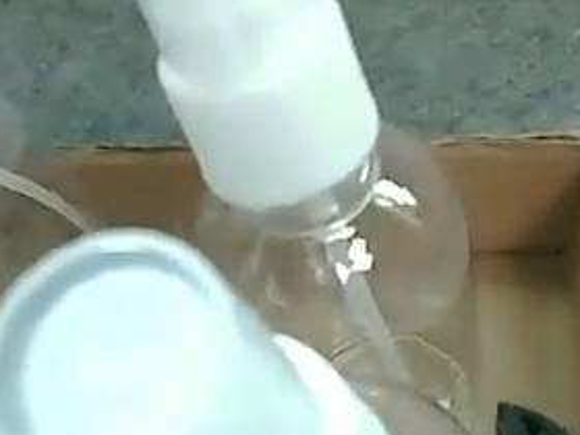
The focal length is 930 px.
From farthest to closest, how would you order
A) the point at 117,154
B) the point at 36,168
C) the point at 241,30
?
the point at 117,154, the point at 36,168, the point at 241,30

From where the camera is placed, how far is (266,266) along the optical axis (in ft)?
0.418

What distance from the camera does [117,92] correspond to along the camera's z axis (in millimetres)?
275

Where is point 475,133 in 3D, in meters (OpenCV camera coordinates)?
(0.049, -0.022, 0.245)

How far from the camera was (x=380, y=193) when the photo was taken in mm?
122

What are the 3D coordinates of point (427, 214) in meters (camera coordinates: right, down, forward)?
(0.019, 0.000, 0.130)

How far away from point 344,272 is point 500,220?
0.094 meters

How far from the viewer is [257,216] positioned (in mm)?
118

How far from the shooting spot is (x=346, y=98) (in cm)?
10.7

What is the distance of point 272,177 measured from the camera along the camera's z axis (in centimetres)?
10.9

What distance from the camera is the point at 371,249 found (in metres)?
0.126

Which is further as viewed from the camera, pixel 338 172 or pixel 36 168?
pixel 36 168

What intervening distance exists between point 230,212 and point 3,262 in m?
0.060

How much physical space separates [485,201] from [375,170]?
0.093 metres

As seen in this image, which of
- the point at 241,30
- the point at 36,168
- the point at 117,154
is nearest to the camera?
the point at 241,30

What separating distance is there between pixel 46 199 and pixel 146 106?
0.352ft

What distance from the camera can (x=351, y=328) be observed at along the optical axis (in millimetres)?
135

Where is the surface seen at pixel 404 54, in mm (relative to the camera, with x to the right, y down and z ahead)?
(32, -46, 263)

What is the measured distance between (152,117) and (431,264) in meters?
0.151

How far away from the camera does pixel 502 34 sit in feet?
0.856

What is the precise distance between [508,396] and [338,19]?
12.4cm
